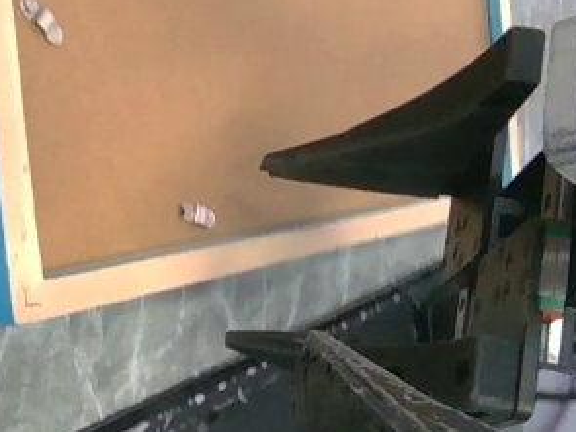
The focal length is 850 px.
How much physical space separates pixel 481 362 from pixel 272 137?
8.12 inches

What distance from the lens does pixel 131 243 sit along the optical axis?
34.6cm

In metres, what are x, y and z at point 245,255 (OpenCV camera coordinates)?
(-0.022, 0.019, 0.407)

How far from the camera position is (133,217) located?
0.347 m

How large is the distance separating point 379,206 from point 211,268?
156 millimetres

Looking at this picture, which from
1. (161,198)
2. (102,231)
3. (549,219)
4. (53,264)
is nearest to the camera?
(549,219)

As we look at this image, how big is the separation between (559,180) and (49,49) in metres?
0.181

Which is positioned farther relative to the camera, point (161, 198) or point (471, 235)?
point (161, 198)

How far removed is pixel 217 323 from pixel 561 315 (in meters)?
0.179

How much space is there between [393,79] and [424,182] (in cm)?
19.2

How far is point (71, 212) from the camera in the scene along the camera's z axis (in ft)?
1.044

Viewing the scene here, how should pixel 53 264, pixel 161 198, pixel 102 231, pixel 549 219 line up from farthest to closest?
pixel 161 198 → pixel 102 231 → pixel 53 264 → pixel 549 219

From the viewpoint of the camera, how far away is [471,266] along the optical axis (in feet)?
1.070

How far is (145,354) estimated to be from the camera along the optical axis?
362 millimetres

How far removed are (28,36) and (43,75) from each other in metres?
0.016

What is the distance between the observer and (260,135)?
42.2 cm

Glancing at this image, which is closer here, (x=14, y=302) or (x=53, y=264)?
(x=14, y=302)

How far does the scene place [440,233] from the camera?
579mm

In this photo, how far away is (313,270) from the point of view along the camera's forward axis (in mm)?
465

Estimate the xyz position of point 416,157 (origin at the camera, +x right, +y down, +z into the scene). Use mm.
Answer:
(45, -21, 331)

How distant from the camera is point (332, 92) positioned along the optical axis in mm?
477

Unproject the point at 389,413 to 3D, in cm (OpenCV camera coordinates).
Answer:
(1.2, 2.4, 10.7)
